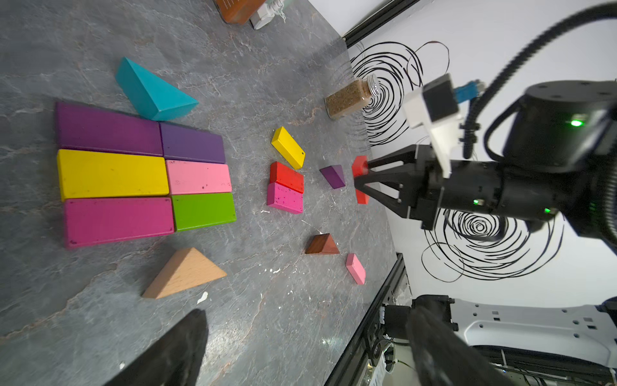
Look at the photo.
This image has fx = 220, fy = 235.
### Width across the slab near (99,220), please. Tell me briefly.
Best guess: 2.9 cm.

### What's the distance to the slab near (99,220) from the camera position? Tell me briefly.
It's roughly 14.3 cm from the lens.

